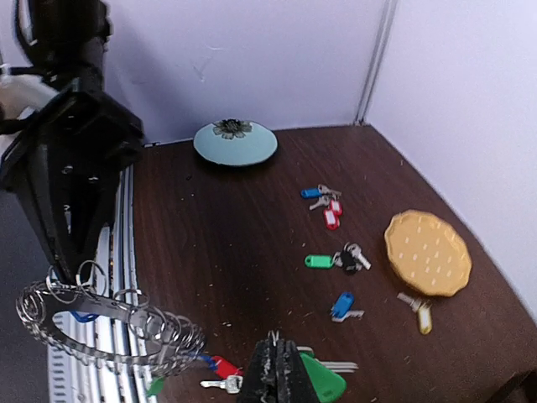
Question: Turn this picture upside down. Is the red-tagged key at column 226, row 368 then on the right or left of the green-tagged key at column 314, row 260?
Answer: right

Question: If you spun the picture half a turn, which of the green-tagged key at column 314, row 260 or the red-tagged key at column 226, row 368 would sit lower in the frame?
Answer: the green-tagged key

Question: Tapping the green-tagged key at column 314, row 260 on its left side as the camera sees it: will that move the green-tagged key at column 314, row 260 away from the red-tagged key at column 226, row 368?
Answer: yes

